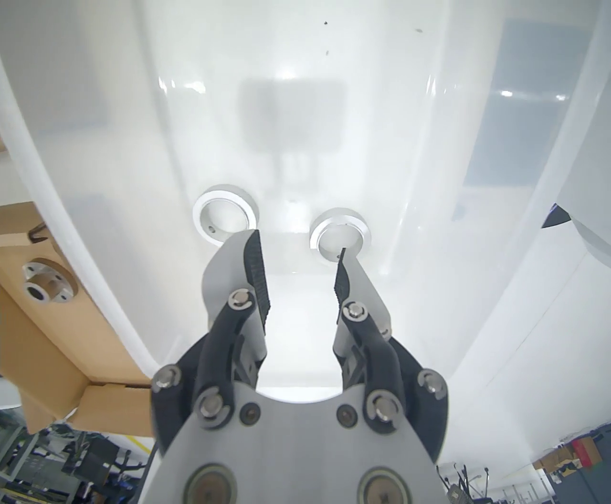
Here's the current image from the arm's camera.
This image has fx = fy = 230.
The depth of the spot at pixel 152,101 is 14.3 centimeters.
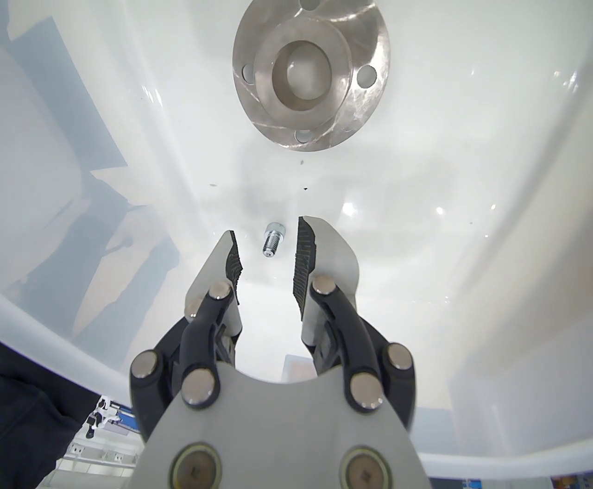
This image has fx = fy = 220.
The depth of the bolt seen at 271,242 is 13.3 centimeters.
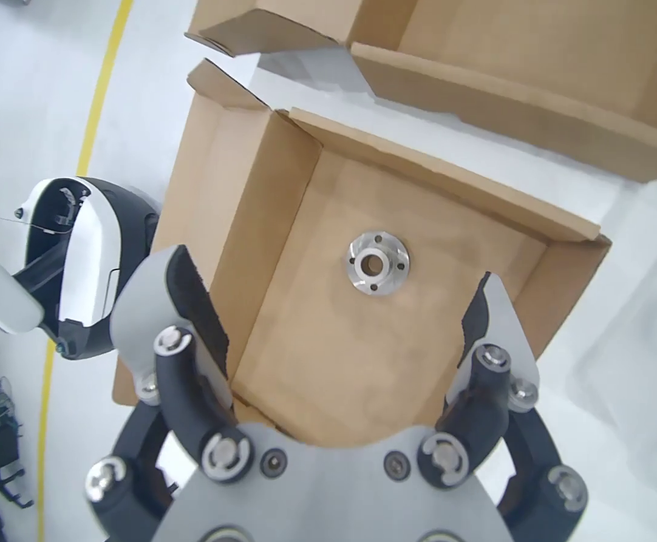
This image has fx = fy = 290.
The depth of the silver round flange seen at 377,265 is 25.2 centimeters.
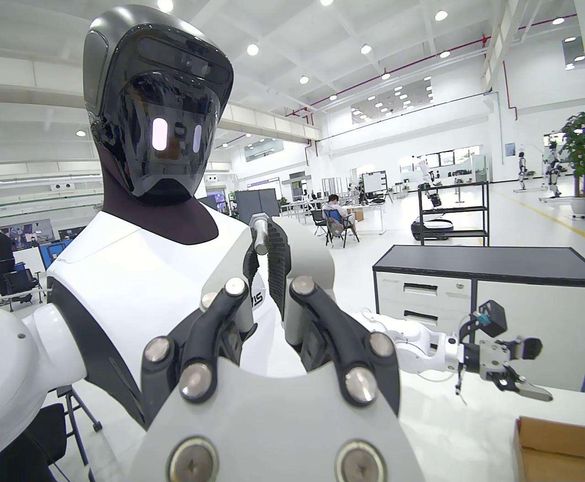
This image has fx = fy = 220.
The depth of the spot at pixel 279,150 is 644.5 centimeters.
